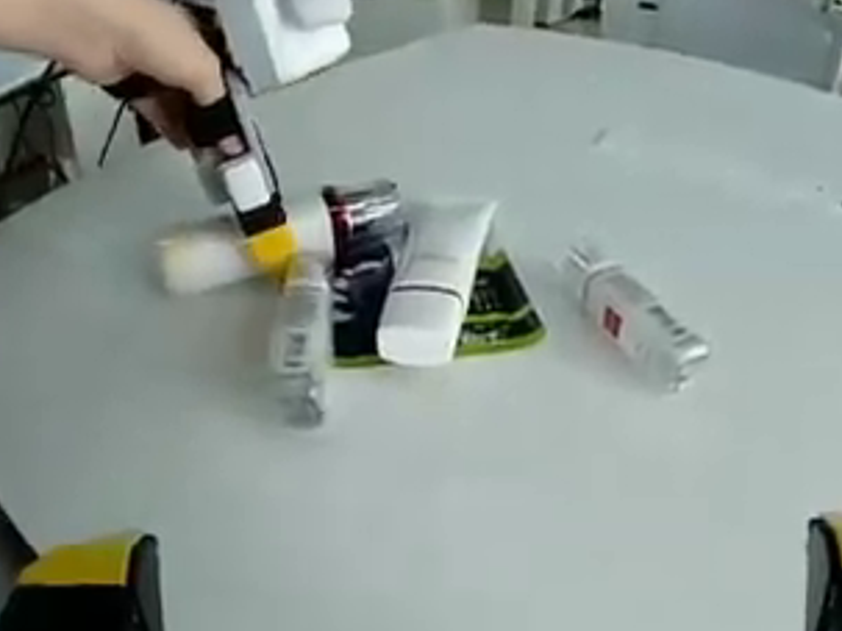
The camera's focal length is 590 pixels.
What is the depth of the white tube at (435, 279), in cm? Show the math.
True size ≈ 4.2 cm
Endpoints: (398, 269), (470, 290)
Size in pixels = √((470 - 398)² + (290 - 269)²) = 75 px
Distance from the camera = focal length · true size / size in pixels = 590 · 4.2 / 75 = 33.0 cm
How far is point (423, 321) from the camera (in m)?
0.290
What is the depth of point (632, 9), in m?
2.144
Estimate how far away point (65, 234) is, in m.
0.414
